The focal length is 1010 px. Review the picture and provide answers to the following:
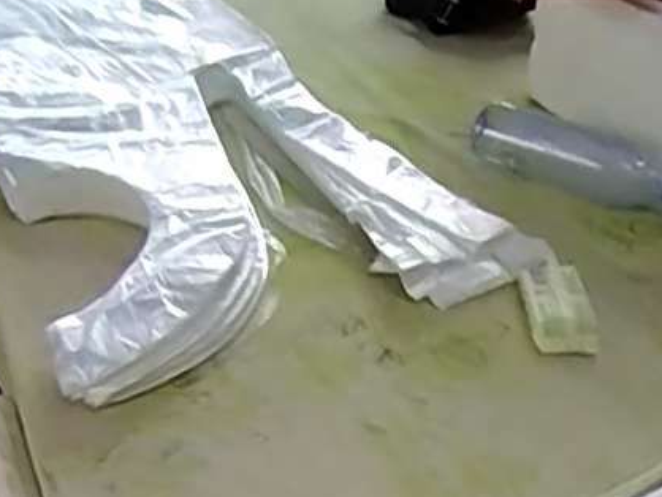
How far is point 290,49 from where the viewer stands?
130.6cm

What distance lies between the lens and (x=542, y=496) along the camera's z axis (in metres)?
0.590

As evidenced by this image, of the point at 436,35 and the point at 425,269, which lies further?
the point at 436,35

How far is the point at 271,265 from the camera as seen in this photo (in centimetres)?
79.3

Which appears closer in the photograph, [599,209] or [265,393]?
[265,393]

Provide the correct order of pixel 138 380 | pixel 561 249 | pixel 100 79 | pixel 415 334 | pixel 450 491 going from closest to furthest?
1. pixel 450 491
2. pixel 138 380
3. pixel 415 334
4. pixel 561 249
5. pixel 100 79

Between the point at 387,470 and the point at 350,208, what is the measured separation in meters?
0.278

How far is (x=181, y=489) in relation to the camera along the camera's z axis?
604mm

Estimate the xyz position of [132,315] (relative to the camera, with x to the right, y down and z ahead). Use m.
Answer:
(-0.133, 0.045, 0.684)

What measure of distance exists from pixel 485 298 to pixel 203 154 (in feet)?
0.909

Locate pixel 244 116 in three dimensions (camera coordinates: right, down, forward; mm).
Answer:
(-85, -130, 991)

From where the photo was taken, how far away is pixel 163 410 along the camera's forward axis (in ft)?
2.164

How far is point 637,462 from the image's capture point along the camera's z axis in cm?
60.6

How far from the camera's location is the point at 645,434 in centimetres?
62.5

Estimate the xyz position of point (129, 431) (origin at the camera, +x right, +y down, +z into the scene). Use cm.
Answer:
(-12.6, 11.4, 64.0)

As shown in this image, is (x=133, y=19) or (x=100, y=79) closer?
(x=100, y=79)

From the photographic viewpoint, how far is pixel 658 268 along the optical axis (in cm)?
80.8

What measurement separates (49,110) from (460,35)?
53.1 cm

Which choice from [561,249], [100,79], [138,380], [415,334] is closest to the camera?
[138,380]

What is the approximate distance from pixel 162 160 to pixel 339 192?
6.07 inches

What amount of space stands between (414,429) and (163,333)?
17.7cm

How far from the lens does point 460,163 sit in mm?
983

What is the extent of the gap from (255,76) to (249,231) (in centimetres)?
31.7
